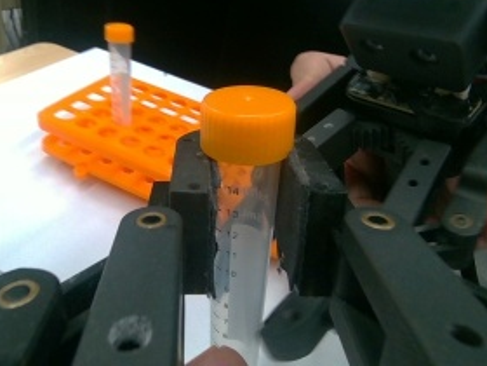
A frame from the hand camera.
> is the orange cap over 0.9 cm wide
Return JSON.
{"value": true}
> need distance the orange cap at x=246, y=126 to the orange rack at x=94, y=121
Measure in cm. Return JSON.
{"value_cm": 27.0}
> Can you see whether the orange rack or the orange cap is farther from the camera? Return JSON.
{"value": "orange rack"}
